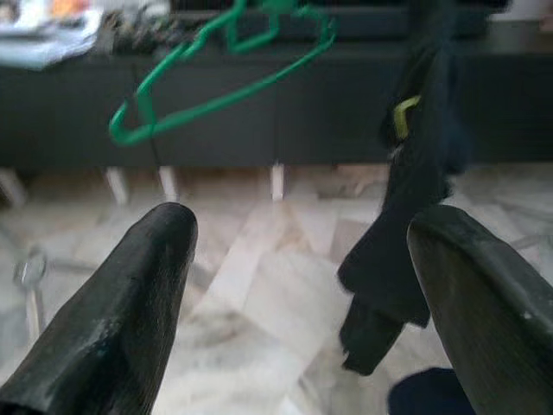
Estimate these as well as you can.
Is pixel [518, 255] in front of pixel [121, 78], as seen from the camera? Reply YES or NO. YES
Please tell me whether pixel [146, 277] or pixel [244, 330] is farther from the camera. The farther one is pixel [244, 330].
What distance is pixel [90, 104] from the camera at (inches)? Around 37.3 in.
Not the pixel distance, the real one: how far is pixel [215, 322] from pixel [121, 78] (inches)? approx 27.0 in
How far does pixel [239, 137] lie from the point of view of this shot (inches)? It's roughly 39.9 in from the lens.
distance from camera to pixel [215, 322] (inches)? 35.9 in or so.
